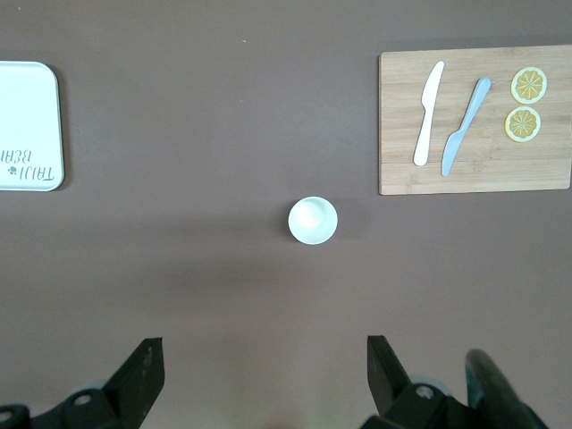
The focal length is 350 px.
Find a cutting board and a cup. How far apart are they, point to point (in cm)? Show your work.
Cutting board: pixel (492, 163), depth ≈ 59.9 cm
Cup: pixel (313, 219), depth ≈ 57.7 cm
Offset across the image ≈ 32.9 cm
Depth offset = 59.9 − 57.7 = 2.2 cm
Distance = √(offset across the image² + depth offset²) = √(32.9² + 2.2²) = 33.0 cm
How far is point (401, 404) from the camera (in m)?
0.099
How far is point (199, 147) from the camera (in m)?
0.612
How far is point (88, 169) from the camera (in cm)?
61.9
